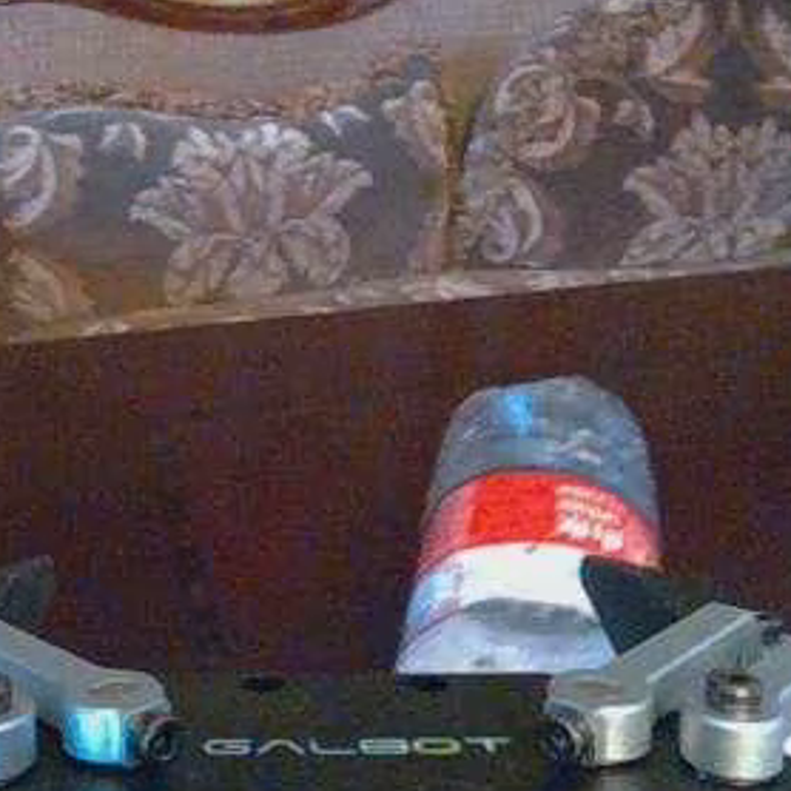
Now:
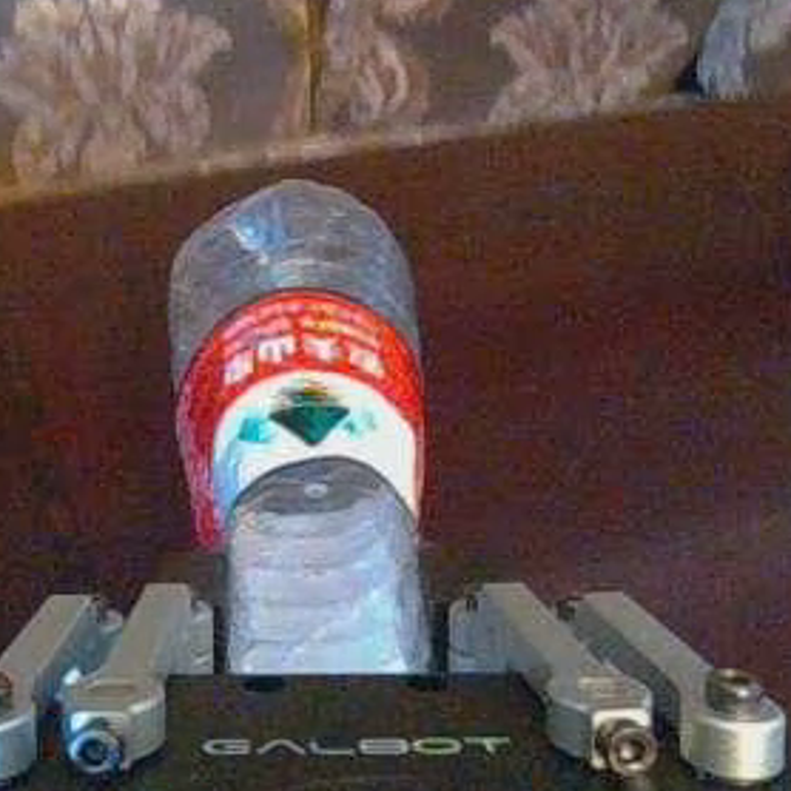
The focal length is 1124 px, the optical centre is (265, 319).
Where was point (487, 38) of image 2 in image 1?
[622, 184]
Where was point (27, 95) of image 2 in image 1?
[180, 225]
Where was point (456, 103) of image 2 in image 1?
[590, 246]
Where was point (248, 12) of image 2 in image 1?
[390, 154]
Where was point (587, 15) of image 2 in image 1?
[722, 165]
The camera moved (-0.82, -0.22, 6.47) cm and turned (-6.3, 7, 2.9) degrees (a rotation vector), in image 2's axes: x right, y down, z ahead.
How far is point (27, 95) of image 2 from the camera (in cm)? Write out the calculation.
Same point in image 1: (180, 225)
Lens distortion: small
Corrected for the turn = (180, 225) rotated by (6.3, -7, -2.9) degrees = (29, 104)
Disparity in y = 104 - 95 = 9 px, too small to triangulate
Estimated depth: about 130.1 cm
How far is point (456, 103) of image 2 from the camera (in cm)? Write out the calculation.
Same point in image 1: (590, 246)
Lens distortion: small
Corrected for the turn = (590, 246) rotated by (6.3, -7, -2.9) degrees = (442, 111)
Disparity in x = 442 - 456 = -14 px
Pixels from centre = 442 - 265 = 177 px
Depth = (focal length * move right - pixels from centre * move ahead) / disparity = (1124 * (-0.82) - 177 * 6.47) / (-14) = (-921.68 - 1145.19) / (-14) = -2066.87 / (-14) = 147.6 cm
